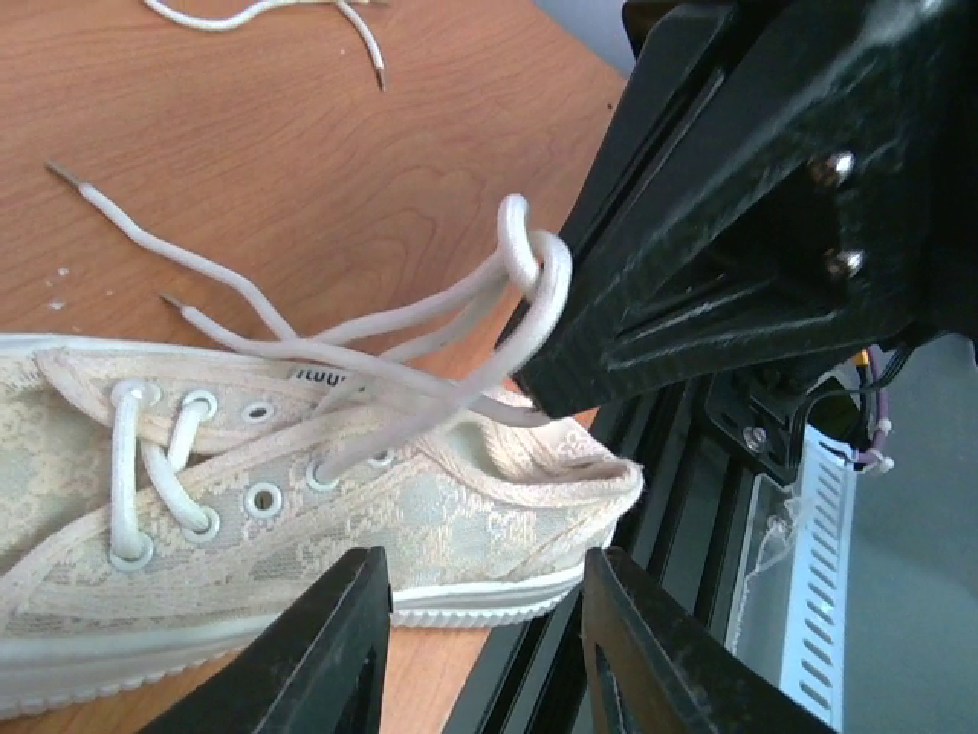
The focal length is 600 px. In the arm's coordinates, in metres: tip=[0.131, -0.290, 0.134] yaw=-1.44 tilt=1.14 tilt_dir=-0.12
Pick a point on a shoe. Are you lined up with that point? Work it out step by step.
Shoe: pixel (269, 467)
Where the gripper would land if lowered vertically: (303, 695)
Error right in the picture ~ -0.031 m
Error up in the picture ~ 0.041 m
Picture right, in the arm's axes = (cos(yaw), sin(yaw)) = (cos(-1.44), sin(-1.44)) = (0.130, -0.991)
Picture up, in the arm's axes = (-sin(yaw), cos(yaw)) = (0.991, 0.130)
Move = error right * picture right + error up * picture up = -0.031 * (0.130, -0.991) + 0.041 * (0.991, 0.130) = (0.037, 0.036) m
Target = tip + move = (0.131, -0.290) + (0.037, 0.036) = (0.168, -0.254) m
Length of the move = sqrt(0.037**2 + 0.036**2) = 0.052 m
Lined up (within 0.02 m)? 0.052 >= 0.02, so no
